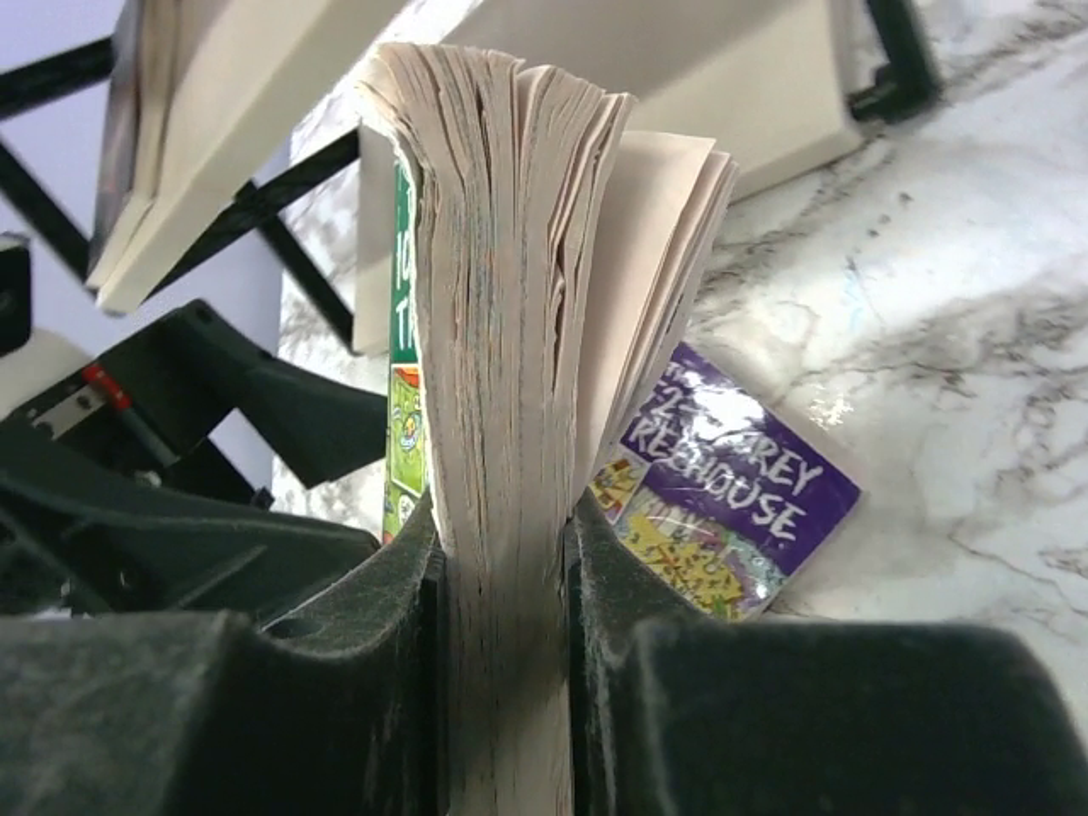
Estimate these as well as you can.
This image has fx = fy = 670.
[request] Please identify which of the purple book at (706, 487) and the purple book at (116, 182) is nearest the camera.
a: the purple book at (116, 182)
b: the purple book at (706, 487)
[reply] b
